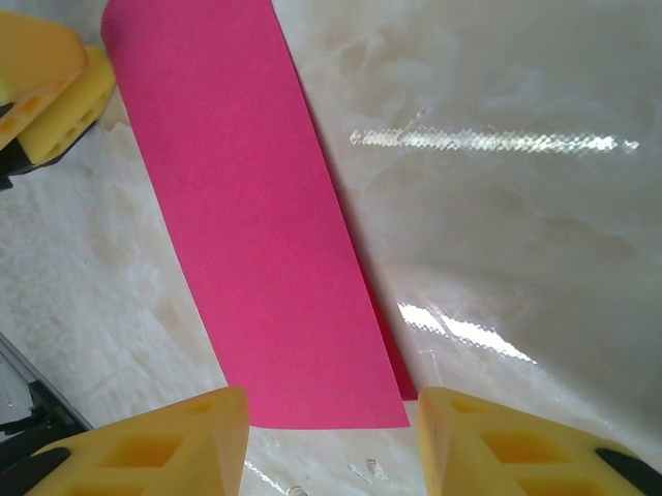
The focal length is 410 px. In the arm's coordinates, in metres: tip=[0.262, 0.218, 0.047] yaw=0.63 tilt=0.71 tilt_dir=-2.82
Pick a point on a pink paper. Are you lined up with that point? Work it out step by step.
Pink paper: pixel (208, 82)
Spot straight below the gripper: (414, 345)
Gap right in the picture ≈ -0.088 m
Gap up in the picture ≈ 0.081 m
Picture right, in the arm's axes = (cos(yaw), sin(yaw)) = (cos(0.63), sin(0.63)) = (0.808, 0.589)
Picture up, in the arm's axes = (-sin(yaw), cos(yaw)) = (-0.589, 0.808)
Move = gap right × picture right + gap up × picture up = -0.088 × (0.808, 0.589) + 0.081 × (-0.589, 0.808) = (-0.119, 0.014) m
Goal = tip + move = (0.262, 0.218) + (-0.119, 0.014) = (0.143, 0.232) m
Length of the move = √((-0.119)² + 0.014²) = 0.120 m
Lined up (within 0.02 m)? 0.120 ≥ 0.02, so no
